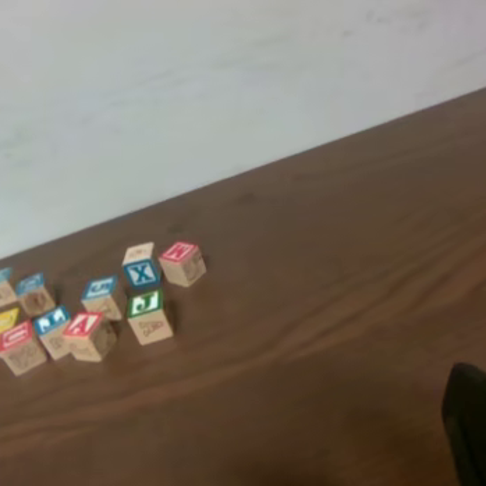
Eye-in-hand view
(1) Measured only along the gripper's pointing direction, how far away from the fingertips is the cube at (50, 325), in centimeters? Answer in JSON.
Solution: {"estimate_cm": 25.9}
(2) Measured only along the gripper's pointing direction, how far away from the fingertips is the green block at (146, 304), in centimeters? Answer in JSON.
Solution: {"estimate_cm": 25.2}
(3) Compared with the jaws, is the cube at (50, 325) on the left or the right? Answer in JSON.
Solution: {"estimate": "left"}
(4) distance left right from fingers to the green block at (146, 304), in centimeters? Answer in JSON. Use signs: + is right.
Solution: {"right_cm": -5.1}
